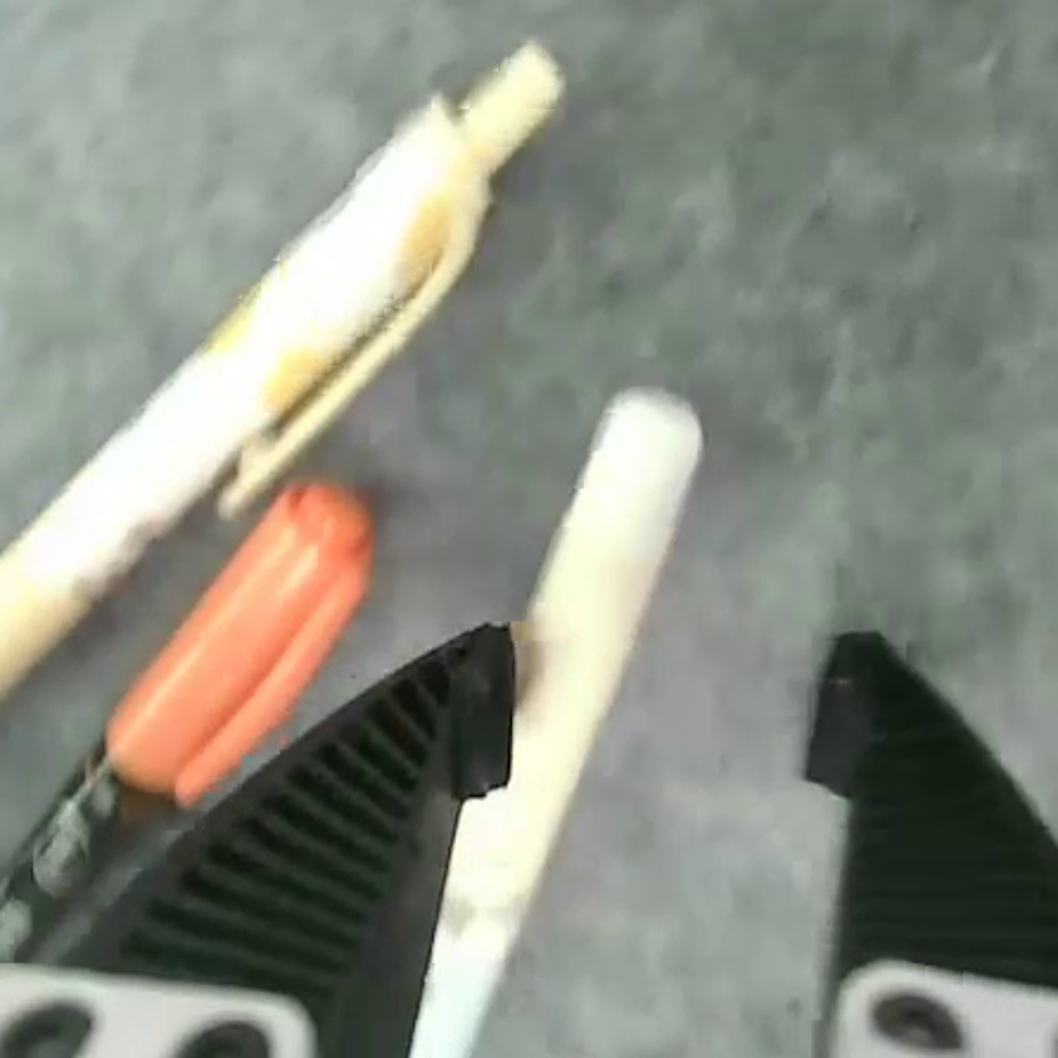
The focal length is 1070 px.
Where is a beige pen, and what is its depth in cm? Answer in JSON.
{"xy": [354, 285], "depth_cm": 11.8}
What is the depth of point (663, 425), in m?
0.12
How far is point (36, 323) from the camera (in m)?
0.13
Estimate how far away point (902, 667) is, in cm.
12.4
